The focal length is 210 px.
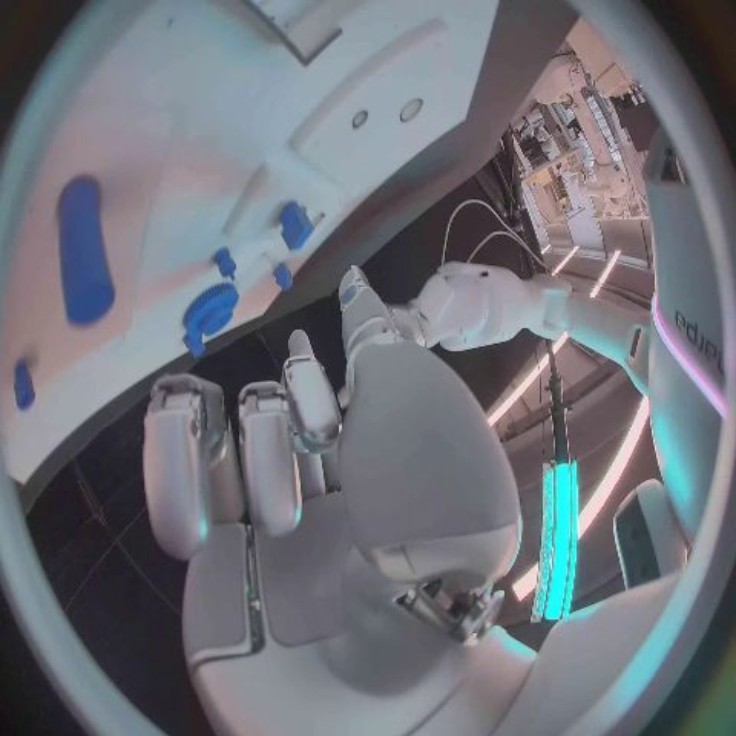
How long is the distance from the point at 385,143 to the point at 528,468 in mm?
3186

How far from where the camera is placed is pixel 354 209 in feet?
0.80

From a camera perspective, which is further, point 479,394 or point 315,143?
point 479,394

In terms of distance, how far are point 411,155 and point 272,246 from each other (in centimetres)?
17.8

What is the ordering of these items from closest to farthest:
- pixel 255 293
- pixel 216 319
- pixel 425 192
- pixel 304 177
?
pixel 304 177 → pixel 216 319 → pixel 255 293 → pixel 425 192

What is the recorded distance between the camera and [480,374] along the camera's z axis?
3.669 feet

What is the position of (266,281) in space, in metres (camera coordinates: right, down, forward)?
(-0.124, -0.090, 0.246)

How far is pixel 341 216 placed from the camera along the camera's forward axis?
237mm

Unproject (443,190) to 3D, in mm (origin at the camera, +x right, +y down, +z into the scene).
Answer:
(219, -373, 446)

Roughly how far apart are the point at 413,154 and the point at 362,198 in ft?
0.25

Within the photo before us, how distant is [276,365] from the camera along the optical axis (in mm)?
925

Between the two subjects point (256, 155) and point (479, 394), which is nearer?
point (256, 155)

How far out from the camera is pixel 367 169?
0.538 feet

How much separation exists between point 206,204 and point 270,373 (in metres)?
0.88

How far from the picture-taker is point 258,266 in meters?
0.20

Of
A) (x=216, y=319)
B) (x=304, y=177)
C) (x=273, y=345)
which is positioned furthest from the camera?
(x=273, y=345)

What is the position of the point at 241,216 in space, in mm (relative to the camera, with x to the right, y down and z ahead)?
(-82, -82, 114)

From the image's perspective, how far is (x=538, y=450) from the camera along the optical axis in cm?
212.3

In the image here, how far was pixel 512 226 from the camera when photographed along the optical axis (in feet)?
1.62

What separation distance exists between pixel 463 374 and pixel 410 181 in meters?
1.01

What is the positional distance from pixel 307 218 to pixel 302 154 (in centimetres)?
4.4

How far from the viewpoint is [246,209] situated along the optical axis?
0.365 ft

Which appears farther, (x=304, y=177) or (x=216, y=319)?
(x=216, y=319)
